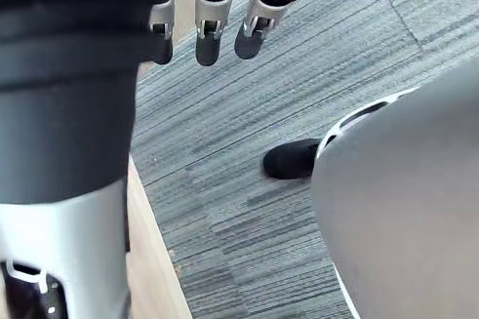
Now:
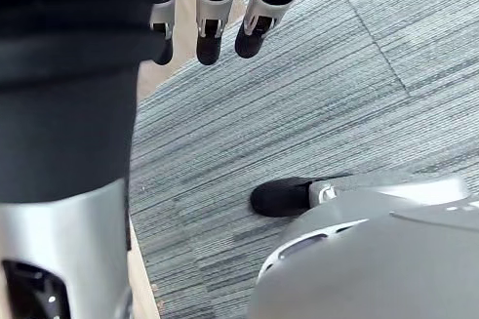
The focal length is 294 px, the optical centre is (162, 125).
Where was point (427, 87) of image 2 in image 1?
[440, 40]
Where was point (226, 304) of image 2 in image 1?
[243, 265]
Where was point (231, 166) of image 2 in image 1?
[242, 132]
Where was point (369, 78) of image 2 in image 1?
[381, 34]
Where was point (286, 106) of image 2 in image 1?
[296, 68]
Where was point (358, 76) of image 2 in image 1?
[370, 32]
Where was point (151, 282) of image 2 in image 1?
[168, 248]
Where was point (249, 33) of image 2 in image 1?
on the gripper
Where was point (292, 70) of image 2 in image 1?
[301, 31]
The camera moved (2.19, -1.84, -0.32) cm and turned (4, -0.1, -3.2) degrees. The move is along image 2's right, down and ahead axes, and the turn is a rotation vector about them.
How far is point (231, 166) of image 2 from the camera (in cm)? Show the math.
Match in image 1: (242, 132)
Lens distortion: small
Without the rotation = (242, 132) rotated by (-4, 0.1, 3.2) degrees = (242, 157)
Shift in x = 242 - 231 = 11 px
Pixels from centre = 242 - 162 = 80 px
Depth = (focal length × move right - pixels from centre × move ahead) / shift = (294 × 2.19 - 80 × (-0.32)) / 11 = (643.86 - (-25.6)) / 11 = 669.46 / 11 = 60.9 cm
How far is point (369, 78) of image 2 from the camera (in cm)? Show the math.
Match in image 1: (381, 34)
Lens distortion: small
Without the rotation = (381, 34) rotated by (-4, 0.1, 3.2) degrees = (382, 68)
Shift in x = 382 - 369 = 13 px
Pixels from centre = 382 - 162 = 220 px
Depth = (focal length × move right - pixels from centre × move ahead) / shift = (294 × 2.19 - 220 × (-0.32)) / 13 = (643.86 - (-70.4)) / 13 = 714.26 / 13 = 54.9 cm
